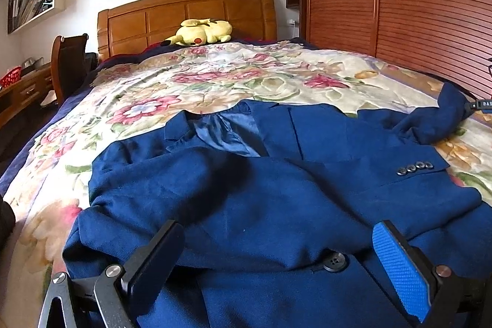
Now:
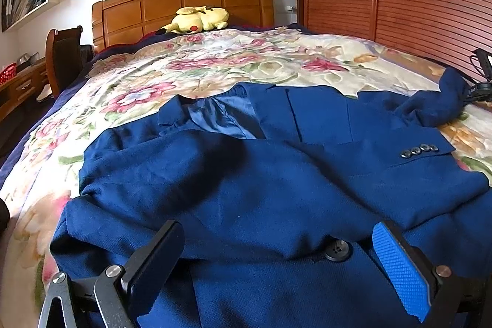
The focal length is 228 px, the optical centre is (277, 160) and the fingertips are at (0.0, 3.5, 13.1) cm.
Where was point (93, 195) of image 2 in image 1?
[104, 206]
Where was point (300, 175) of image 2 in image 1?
[301, 192]
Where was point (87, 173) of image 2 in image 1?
[97, 185]
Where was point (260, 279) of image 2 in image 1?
[263, 288]
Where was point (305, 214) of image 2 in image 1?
[305, 228]
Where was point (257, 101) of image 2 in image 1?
[260, 118]
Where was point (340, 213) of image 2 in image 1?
[338, 227]
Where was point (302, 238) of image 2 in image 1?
[302, 250]
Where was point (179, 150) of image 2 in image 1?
[187, 166]
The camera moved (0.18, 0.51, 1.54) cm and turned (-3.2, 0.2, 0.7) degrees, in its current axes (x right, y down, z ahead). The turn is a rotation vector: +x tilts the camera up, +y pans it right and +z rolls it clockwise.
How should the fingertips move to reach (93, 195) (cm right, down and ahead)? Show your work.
Same point in image 1: (104, 206)
Lens distortion: too large to triangulate
Depth by eye ≈ 16.5 cm
Right of the camera ≈ -17.8 cm
Down from the camera ≈ 3.4 cm
Offset = (right, down, depth) - fingertips = (-17.8, 3.4, 16.5) - (0.0, 3.5, 13.1) = (-17.8, -0.1, 3.4) cm
Between the fingers? no
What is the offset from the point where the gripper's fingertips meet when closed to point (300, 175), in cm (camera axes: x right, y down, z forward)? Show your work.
Same point in image 1: (301, 192)
Lens distortion: small
With the camera's turn undone = (301, 192) rotated by (3.2, -0.2, -0.7) degrees = (300, 179)
Shift in y = 179 - 175 = 4 px, too small to triangulate
Depth by eye ≈ 20.3 cm
Right of the camera = (x - centre x) · depth / focal length = (300 - 277) · 20.3 / 228 = 2.0 cm
Down from the camera = (y - centre y) · depth / focal length = (175 - 160) · 20.3 / 228 = 1.3 cm
Offset = (right, down, depth) - fingertips = (2.0, 1.3, 20.3) - (0.0, 3.5, 13.1) = (2.0, -2.2, 7.2) cm
Between the fingers? no
